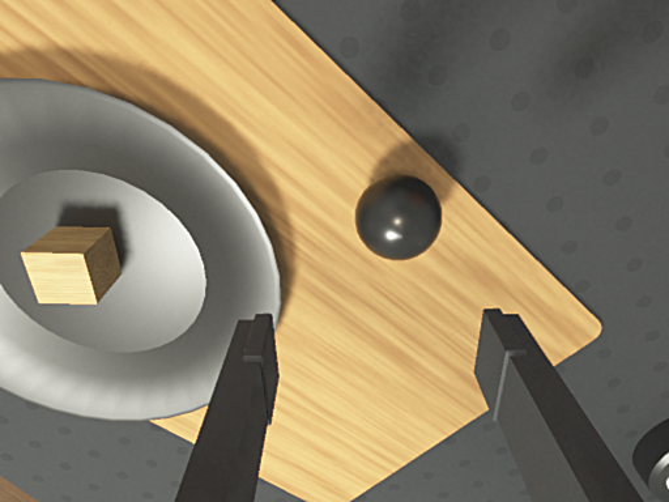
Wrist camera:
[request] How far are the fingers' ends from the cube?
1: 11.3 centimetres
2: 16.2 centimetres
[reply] 2
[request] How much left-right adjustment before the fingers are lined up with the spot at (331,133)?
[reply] left by 1.5 centimetres
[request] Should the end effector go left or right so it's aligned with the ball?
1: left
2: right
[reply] 2
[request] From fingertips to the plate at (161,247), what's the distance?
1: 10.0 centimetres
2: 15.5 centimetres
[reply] 2
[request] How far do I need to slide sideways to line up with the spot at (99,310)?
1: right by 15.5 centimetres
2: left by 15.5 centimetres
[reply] 2
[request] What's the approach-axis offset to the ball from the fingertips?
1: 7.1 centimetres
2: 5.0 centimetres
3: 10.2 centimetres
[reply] 1
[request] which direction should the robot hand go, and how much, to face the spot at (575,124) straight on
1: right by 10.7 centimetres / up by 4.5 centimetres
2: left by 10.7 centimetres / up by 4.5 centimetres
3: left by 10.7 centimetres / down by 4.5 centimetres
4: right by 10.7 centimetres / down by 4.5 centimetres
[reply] 1
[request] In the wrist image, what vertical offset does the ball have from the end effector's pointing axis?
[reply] up by 1.3 centimetres
